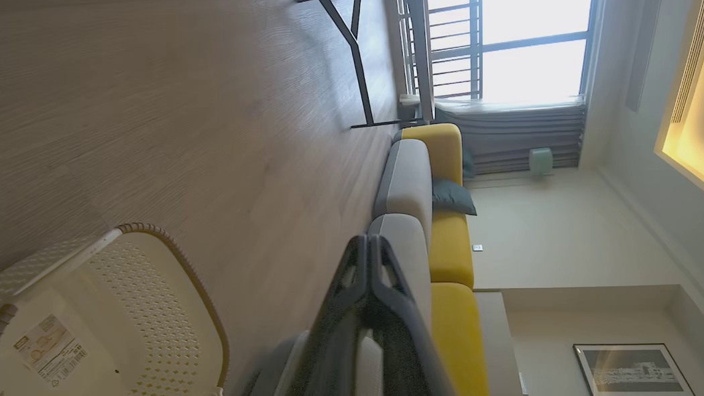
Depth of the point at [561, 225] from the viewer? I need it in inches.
Approx. 106.9 inches.
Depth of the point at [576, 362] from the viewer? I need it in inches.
Approx. 77.3 inches.
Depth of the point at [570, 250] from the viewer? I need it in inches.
Approx. 96.8 inches.
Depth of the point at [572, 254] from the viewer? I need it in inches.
Approx. 95.3 inches.
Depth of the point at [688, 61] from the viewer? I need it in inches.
Approx. 81.5 inches.
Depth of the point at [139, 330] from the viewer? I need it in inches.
Approx. 20.4 inches.
